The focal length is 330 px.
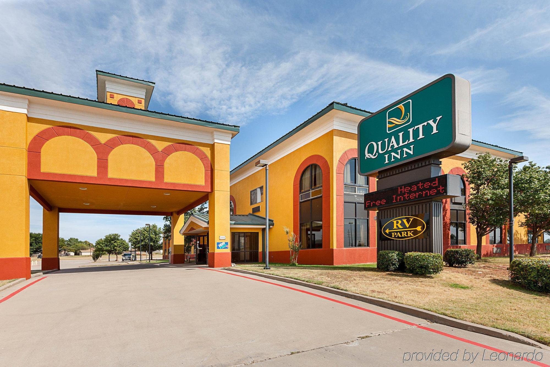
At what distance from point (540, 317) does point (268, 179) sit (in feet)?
80.4

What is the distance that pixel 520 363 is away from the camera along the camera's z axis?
15.4ft

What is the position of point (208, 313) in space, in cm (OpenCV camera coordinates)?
(-151, 297, 754)

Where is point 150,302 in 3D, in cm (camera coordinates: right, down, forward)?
(-336, 321, 893)

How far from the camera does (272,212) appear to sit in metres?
28.9

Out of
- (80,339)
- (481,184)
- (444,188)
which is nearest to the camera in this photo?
(80,339)

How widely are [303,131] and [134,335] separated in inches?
768

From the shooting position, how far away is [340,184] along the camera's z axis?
2089 centimetres

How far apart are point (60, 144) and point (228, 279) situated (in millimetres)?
11065

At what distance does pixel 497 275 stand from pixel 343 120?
489 inches

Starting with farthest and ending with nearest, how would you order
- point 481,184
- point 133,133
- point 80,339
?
point 481,184
point 133,133
point 80,339

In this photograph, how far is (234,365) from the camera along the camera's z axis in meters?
4.62

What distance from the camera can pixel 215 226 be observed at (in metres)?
19.6

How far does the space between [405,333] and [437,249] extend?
25.2 feet

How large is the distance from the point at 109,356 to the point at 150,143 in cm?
1528

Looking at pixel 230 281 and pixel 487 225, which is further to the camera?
pixel 487 225

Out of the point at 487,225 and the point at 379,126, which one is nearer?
the point at 379,126

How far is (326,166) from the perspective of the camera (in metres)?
21.5

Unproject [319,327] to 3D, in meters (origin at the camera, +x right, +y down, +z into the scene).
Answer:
(0.86, 2.77, 6.34)

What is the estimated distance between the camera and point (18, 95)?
15.4 metres

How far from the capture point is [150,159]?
1859 centimetres

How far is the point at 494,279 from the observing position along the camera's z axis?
11.3m

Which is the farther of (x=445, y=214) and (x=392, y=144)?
(x=445, y=214)
